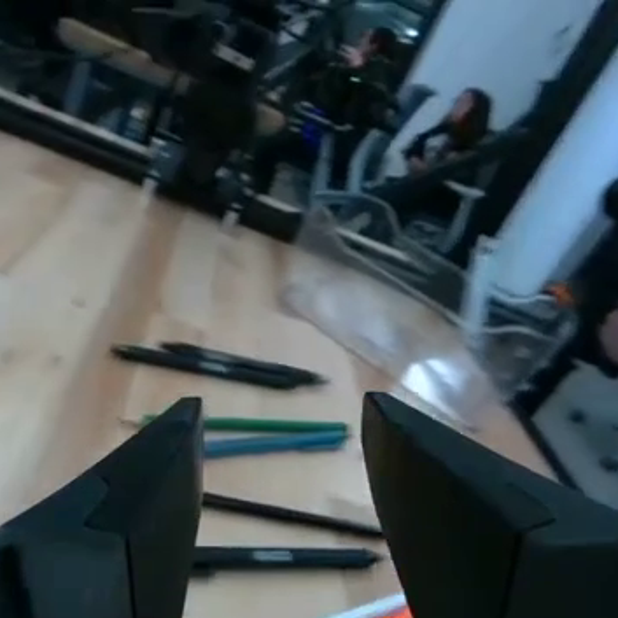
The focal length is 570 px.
By how much, and which way, is the black pen at (135, 352) off to the side of the gripper, in metres?
0.074 metres left
By how much, and which way, is the teal-blue pen at (324, 440) off to the side of the gripper, in metres?
0.056 metres right
How far is the teal-blue pen at (324, 440) displaced vertically from the end effector's aim, in the end effector frame, in metres?
0.155 metres down
How far into the scene is the teal-blue pen at (324, 440), counting from the camera, in metres?
0.391 metres
How much approach distance remains between the fingertips and the black pen at (135, 352), in metres?
0.263 metres
